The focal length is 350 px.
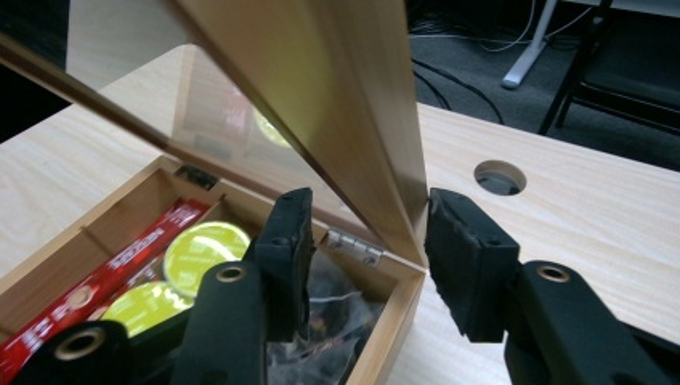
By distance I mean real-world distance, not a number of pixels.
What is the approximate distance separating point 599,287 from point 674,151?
139.3cm

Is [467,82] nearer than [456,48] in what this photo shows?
Yes

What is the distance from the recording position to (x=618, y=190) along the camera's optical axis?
1.083ft

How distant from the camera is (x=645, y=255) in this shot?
0.283m

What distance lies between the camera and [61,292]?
0.240m

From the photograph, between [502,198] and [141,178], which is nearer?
[141,178]

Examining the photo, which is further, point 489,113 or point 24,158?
point 489,113

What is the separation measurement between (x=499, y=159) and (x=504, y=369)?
0.694ft

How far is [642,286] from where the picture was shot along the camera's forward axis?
26.6cm

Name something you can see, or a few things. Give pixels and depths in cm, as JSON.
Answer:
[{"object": "small metal hinge", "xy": [353, 244], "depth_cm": 21.9}]

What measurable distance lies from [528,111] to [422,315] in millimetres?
1426

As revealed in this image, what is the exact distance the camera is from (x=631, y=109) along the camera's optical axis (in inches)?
32.13

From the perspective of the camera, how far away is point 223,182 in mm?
258

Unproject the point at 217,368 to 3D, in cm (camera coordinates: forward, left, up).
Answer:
(4.4, 1.6, -2.3)

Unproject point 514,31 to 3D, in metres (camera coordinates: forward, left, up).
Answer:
(1.785, -0.900, 0.830)

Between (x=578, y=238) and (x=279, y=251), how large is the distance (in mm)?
320

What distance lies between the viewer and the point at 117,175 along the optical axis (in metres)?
0.382

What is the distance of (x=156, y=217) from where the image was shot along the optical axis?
0.288 m
